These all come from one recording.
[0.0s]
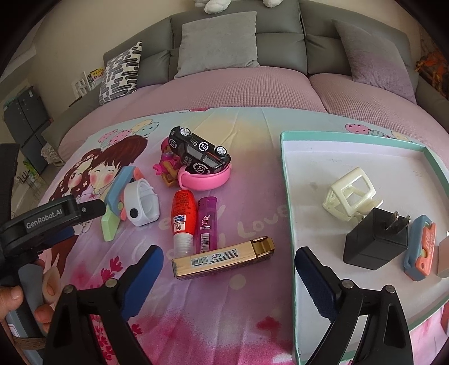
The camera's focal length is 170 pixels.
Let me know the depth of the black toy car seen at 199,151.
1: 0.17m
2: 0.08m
1
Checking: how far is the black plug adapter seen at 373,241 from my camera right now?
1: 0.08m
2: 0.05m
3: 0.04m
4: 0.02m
1
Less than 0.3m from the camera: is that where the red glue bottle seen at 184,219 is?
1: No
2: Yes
2
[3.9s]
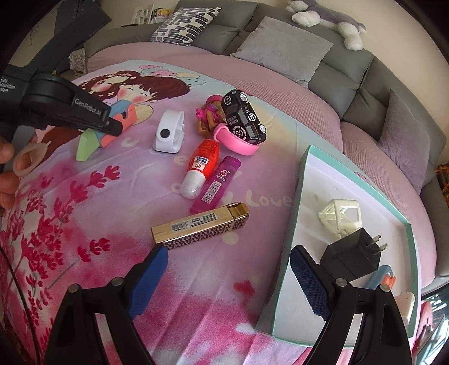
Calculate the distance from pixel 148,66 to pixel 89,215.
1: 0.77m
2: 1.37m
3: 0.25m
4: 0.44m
4
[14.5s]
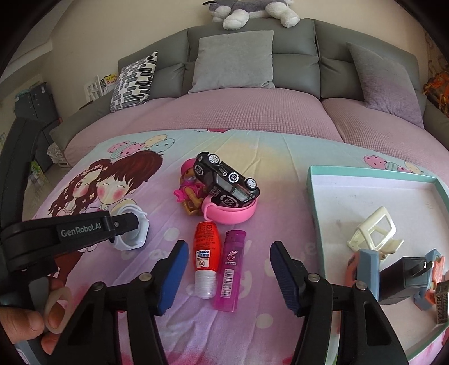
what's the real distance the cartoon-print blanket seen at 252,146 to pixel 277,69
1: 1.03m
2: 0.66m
2
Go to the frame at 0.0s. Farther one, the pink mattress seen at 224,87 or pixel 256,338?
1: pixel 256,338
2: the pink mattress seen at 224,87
2
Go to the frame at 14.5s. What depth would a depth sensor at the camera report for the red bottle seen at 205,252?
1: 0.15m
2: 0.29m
1
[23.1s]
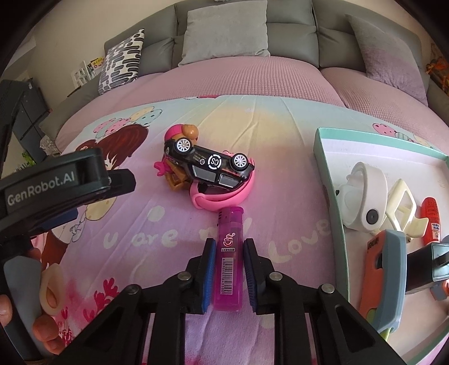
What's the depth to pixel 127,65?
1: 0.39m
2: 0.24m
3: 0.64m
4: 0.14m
3
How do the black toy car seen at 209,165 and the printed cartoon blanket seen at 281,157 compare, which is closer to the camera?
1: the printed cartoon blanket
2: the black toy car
2
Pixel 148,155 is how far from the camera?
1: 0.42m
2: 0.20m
2
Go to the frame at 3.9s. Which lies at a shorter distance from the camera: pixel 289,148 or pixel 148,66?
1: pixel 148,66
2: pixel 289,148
2
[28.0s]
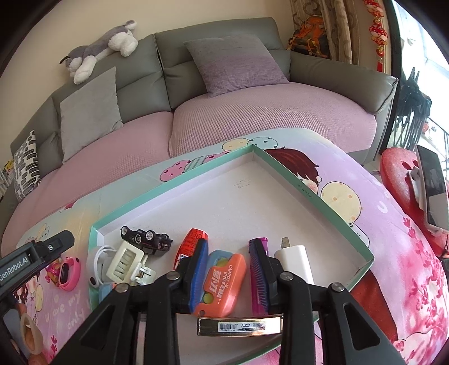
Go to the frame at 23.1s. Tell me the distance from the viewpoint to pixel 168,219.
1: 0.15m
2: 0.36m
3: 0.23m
1
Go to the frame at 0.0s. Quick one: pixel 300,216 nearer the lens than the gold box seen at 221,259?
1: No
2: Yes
1
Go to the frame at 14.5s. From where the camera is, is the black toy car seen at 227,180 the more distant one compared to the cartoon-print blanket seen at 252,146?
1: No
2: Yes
1
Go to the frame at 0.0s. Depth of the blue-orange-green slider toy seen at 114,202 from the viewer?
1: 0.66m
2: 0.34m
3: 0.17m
3
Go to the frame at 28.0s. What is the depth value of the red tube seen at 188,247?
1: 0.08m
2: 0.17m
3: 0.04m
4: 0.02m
2
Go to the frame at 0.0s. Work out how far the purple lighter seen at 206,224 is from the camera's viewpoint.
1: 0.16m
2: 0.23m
1
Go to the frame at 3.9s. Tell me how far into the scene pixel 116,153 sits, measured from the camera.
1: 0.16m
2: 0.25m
1
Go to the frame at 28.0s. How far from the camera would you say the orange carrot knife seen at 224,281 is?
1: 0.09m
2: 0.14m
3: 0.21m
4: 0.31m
2
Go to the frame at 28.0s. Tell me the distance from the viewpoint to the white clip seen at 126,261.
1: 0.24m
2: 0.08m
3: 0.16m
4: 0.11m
3
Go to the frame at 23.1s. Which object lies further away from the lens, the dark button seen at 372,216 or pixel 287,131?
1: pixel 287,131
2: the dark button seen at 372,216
1
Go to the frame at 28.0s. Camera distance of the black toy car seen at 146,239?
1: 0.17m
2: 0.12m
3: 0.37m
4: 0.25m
1
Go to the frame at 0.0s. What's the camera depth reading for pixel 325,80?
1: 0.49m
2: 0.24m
1
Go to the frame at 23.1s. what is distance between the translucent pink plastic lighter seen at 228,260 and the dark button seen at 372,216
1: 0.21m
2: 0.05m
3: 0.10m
3
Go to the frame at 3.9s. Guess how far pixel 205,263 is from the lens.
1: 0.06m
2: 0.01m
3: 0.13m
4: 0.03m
3
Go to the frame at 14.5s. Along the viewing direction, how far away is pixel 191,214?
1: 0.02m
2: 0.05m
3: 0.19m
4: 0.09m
3
